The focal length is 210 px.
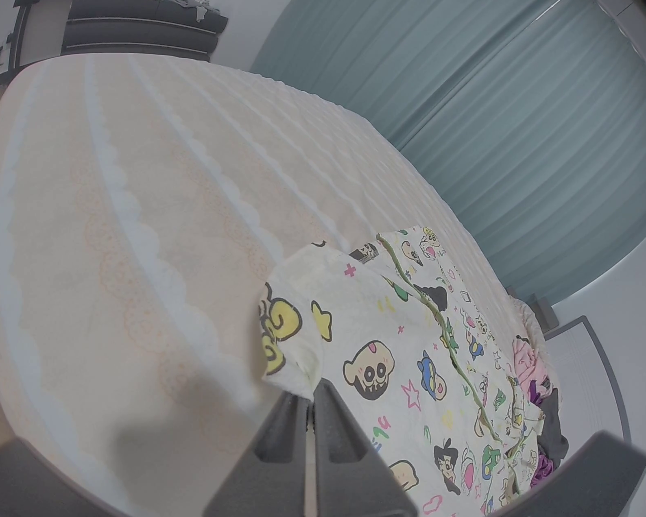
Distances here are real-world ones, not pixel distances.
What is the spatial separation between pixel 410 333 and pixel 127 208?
0.216 meters

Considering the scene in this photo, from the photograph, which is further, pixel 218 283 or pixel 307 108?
pixel 307 108

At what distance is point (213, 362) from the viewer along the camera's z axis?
0.082 metres

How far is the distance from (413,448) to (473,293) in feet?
1.475

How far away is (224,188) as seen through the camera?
0.490 feet

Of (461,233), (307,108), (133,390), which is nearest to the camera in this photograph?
(133,390)

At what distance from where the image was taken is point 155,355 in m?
0.068

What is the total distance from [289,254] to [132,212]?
107mm

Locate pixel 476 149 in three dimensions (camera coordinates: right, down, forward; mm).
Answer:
(1001, -712, 1118)

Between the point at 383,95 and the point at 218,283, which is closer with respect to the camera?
the point at 218,283

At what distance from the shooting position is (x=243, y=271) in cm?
12.1

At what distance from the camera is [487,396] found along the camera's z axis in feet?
0.711

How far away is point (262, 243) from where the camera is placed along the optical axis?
0.468ft

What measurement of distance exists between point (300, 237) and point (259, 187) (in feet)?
0.192

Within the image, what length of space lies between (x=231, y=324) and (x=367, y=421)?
0.316 feet

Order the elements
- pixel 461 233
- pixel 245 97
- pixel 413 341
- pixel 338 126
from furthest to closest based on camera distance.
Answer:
pixel 461 233
pixel 338 126
pixel 245 97
pixel 413 341

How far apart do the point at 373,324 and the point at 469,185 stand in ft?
5.089

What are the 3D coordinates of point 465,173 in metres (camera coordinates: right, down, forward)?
(0.949, -0.574, 1.216)

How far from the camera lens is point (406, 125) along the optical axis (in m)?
1.254

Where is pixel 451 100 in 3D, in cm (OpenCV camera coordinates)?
(82.9, -101.7, 105.5)

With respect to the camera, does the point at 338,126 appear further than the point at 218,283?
Yes

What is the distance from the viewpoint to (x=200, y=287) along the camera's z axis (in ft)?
0.324

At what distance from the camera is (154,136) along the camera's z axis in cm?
13.3
